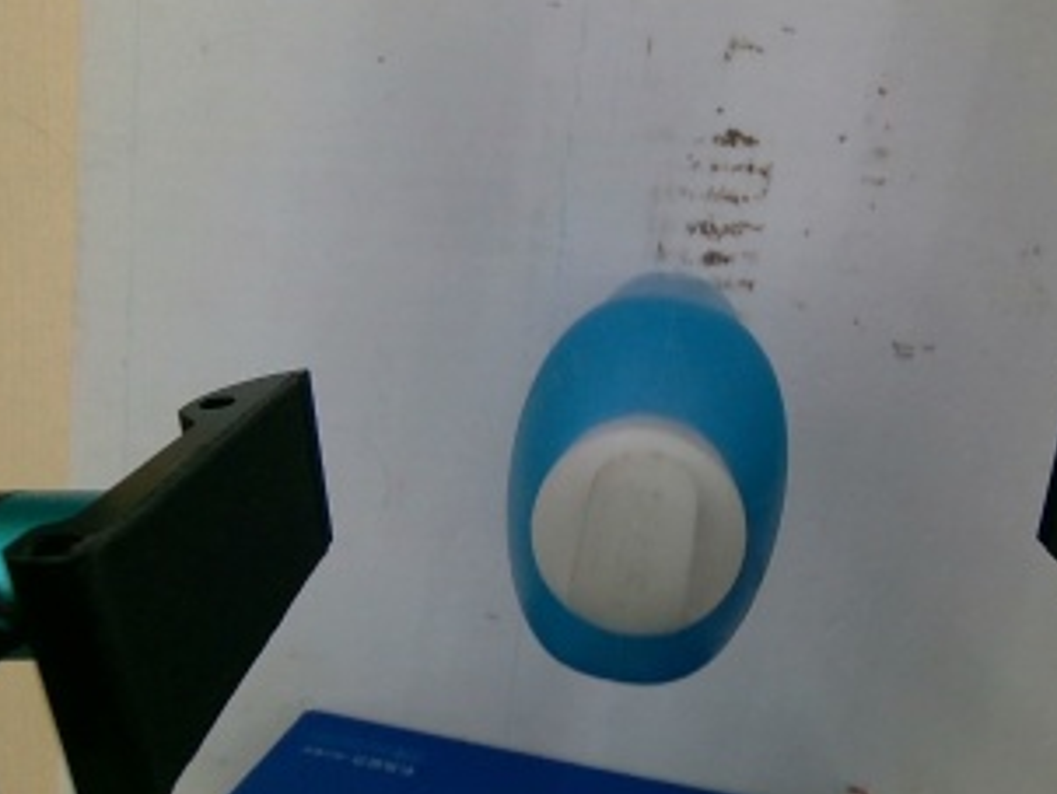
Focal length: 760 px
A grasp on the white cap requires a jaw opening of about 3.5 cm.
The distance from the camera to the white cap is 12.3 cm.
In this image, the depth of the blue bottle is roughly 12.2 cm.
